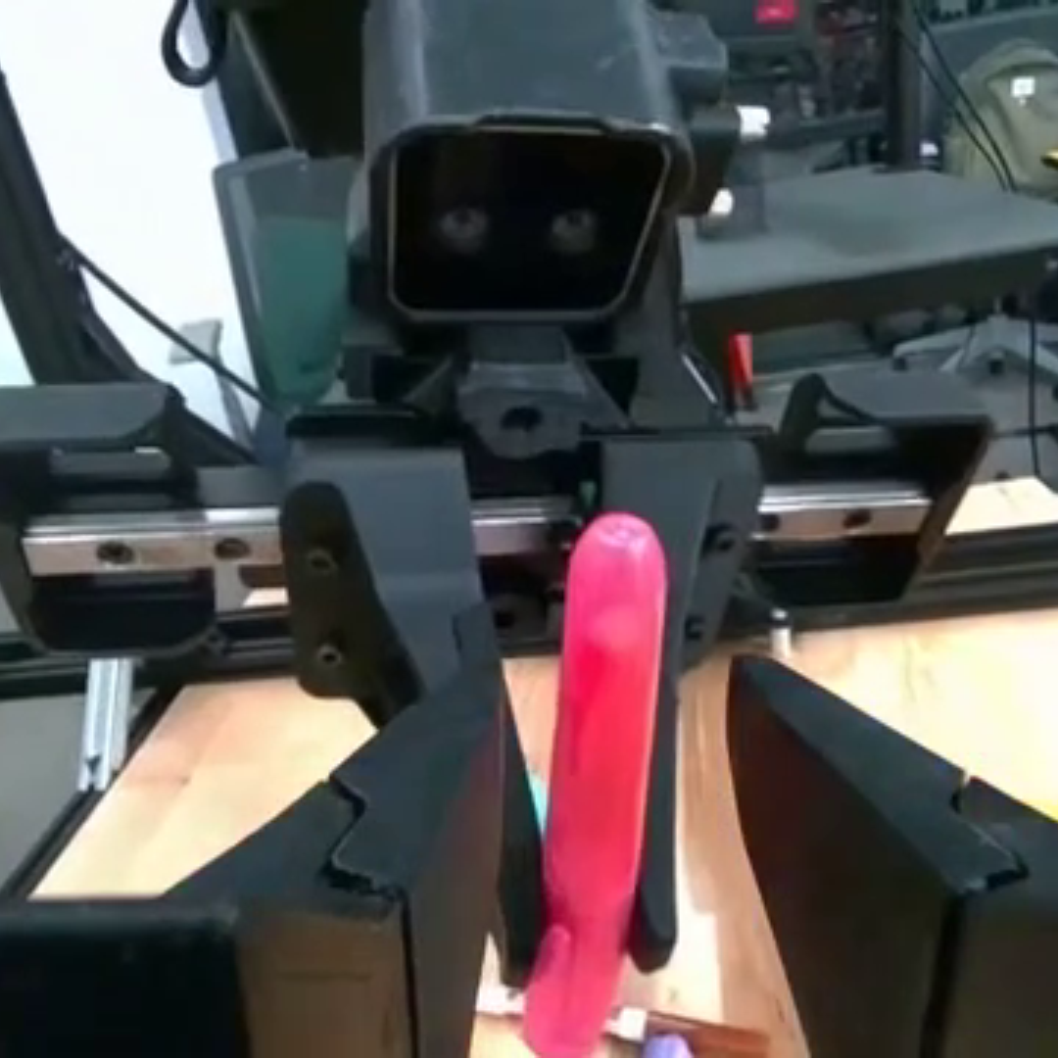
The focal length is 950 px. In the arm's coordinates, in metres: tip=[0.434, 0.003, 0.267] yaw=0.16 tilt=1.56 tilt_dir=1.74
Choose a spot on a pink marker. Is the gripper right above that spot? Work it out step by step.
Pink marker: pixel (606, 692)
Where the gripper would land: (662, 893)
Gap right in the image: about -0.002 m
Gap up in the image: about -0.013 m, ignoring height (the point only appears above the landing spot because of the viewpoint)
Image right, in the arm's axes = (cos(yaw), sin(yaw)) = (cos(0.16), sin(0.16)) = (0.987, 0.159)
Image up, in the arm's axes = (-sin(yaw), cos(yaw)) = (-0.159, 0.987)
Move = gap right * image right + gap up * image up = -0.002 * (0.987, 0.159) + (-0.013) * (-0.159, 0.987) = (0.000, -0.013) m
Goal = tip + move = (0.434, 0.003) + (0.000, -0.013) = (0.434, -0.010) m
Distance to move = sqrt(0.000^2 + (-0.013)^2) = 0.013 m
Lined up (within 0.02 m)? 0.013 < 0.02, so yes
